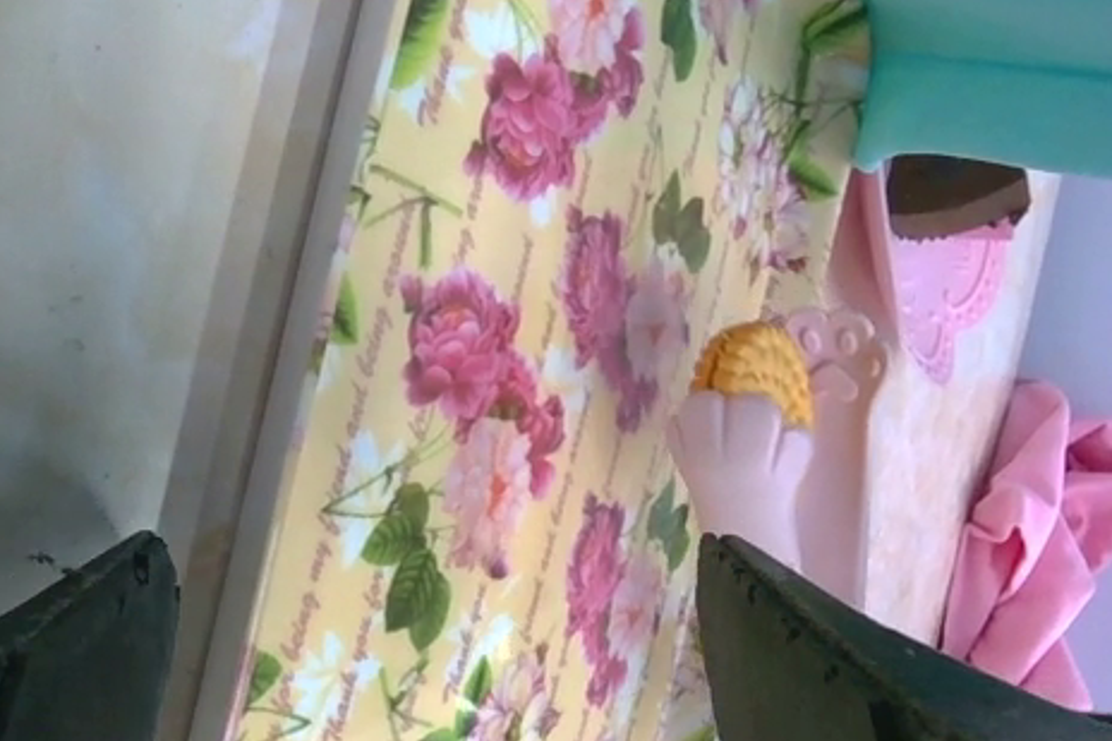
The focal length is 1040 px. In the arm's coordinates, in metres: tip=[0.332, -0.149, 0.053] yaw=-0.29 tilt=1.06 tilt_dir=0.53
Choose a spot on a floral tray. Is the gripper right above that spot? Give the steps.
Floral tray: at (609, 123)
Going straight down, the gripper lands at: (264, 515)
Offset right in the image ≈ 0.100 m
Offset up in the image ≈ 0.071 m
Image right, in the arm's axes = (cos(yaw), sin(yaw)) = (cos(-0.29), sin(-0.29)) = (0.958, -0.286)
Image up, in the arm's axes = (-sin(yaw), cos(yaw)) = (0.286, 0.958)
Move = offset right * image right + offset up * image up = 0.100 * (0.958, -0.286) + 0.071 * (0.286, 0.958) = (0.116, 0.039) m
Goal = tip + move = (0.332, -0.149) + (0.116, 0.039) = (0.448, -0.110) m
Distance to move = sqrt(0.116^2 + 0.039^2) = 0.122 m
Lined up (within 0.02 m)? 0.122 >= 0.02, so no
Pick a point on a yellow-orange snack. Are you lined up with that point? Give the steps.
Yellow-orange snack: at (751, 363)
Going straight down, the gripper lands at: (264, 515)
Offset right in the image ≈ 0.100 m
Offset up in the image ≈ 0.019 m
Image right, in the arm's axes = (cos(yaw), sin(yaw)) = (cos(-0.29), sin(-0.29)) = (0.958, -0.286)
Image up, in the arm's axes = (-sin(yaw), cos(yaw)) = (0.286, 0.958)
Move = offset right * image right + offset up * image up = 0.100 * (0.958, -0.286) + 0.019 * (0.286, 0.958) = (0.101, -0.010) m
Goal = tip + move = (0.332, -0.149) + (0.101, -0.010) = (0.433, -0.159) m
Distance to move = sqrt(0.101^2 + (-0.010)^2) = 0.101 m
Lined up (within 0.02 m)? 0.101 >= 0.02, so no
